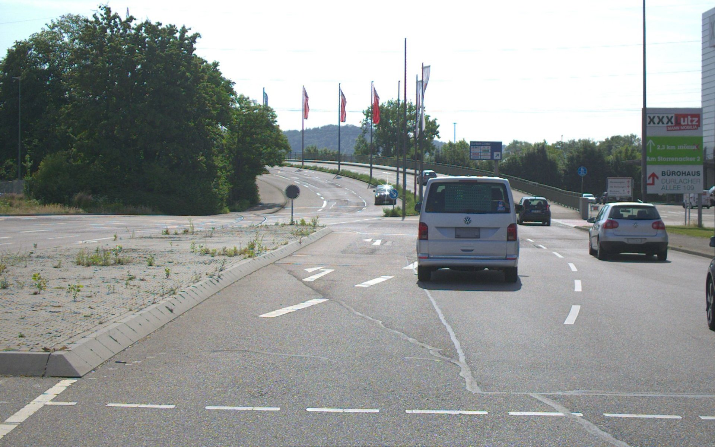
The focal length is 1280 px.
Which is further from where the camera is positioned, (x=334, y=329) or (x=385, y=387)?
(x=334, y=329)

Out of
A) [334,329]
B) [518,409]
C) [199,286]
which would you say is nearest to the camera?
[518,409]

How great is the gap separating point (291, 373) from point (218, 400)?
163cm

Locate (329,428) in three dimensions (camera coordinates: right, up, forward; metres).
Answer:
(-0.17, -1.36, 8.38)

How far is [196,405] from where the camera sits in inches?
362

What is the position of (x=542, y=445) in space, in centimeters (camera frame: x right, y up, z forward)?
(116, -140, 793)

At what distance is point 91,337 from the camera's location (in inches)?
468

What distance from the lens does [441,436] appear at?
816cm

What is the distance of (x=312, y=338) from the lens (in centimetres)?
1376

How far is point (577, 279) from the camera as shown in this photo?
24553 millimetres

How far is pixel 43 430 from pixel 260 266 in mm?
16872

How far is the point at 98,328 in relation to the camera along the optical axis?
1269 cm

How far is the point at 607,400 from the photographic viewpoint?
974 centimetres

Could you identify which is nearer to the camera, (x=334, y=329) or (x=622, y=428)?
(x=622, y=428)

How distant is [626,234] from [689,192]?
109 feet

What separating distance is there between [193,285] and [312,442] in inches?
418

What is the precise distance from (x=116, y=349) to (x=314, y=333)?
3.10 m

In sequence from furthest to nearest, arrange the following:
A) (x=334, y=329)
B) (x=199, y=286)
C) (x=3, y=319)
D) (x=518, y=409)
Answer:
1. (x=199, y=286)
2. (x=334, y=329)
3. (x=3, y=319)
4. (x=518, y=409)

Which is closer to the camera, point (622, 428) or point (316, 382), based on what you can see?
point (622, 428)

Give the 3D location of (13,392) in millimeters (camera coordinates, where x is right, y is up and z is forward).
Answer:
(-2539, -1282, 9484)

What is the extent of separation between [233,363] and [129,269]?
10991mm

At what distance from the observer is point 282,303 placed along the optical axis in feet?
58.9

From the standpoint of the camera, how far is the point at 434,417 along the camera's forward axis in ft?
29.1
